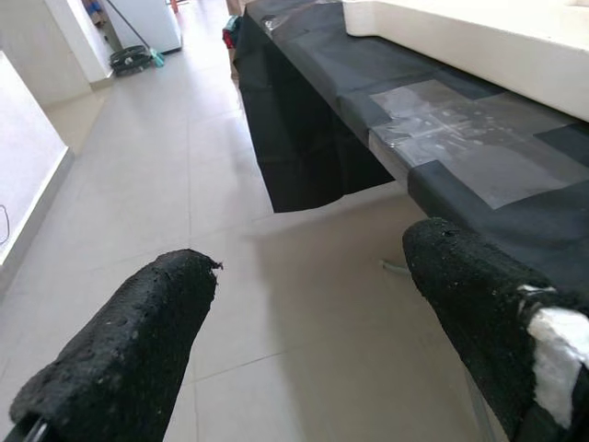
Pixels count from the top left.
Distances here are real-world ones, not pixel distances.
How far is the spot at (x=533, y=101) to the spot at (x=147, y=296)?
261 mm
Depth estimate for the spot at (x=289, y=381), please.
891 mm
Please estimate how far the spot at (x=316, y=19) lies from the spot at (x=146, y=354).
538 mm
